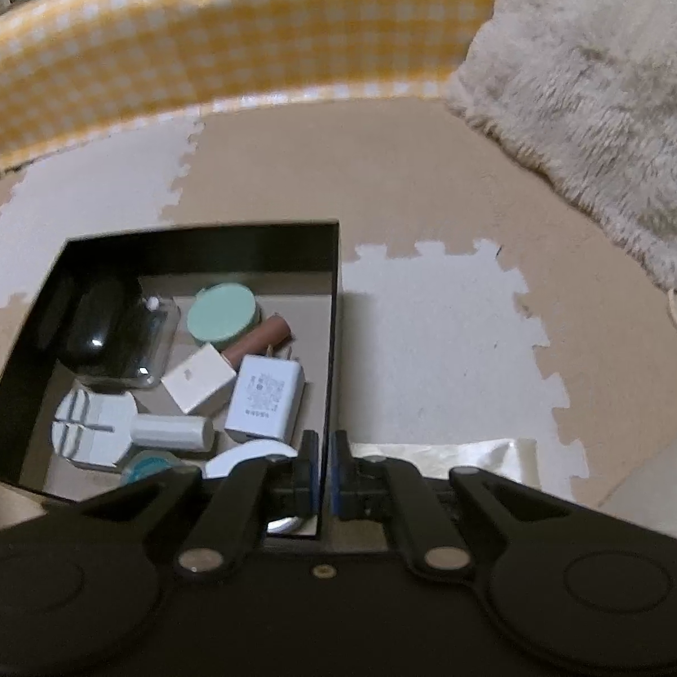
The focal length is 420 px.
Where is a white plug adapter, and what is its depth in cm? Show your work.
Location: (265, 393)
Edges: (233, 393), (299, 409)
Size in the image = √((299 - 233)² + (409 - 393)²) = 68 px
True size ≈ 3.8 cm
Depth = focal length · true size / size in the image = 420 · 3.8 / 68 = 23.5 cm
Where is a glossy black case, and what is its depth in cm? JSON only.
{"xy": [99, 328], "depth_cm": 23.3}
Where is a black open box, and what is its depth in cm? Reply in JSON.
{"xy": [206, 243], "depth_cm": 25.7}
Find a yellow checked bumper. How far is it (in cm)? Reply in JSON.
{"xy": [206, 40], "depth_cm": 38.1}
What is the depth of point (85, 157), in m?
0.457
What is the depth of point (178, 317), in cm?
28.9
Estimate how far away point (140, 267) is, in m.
0.275
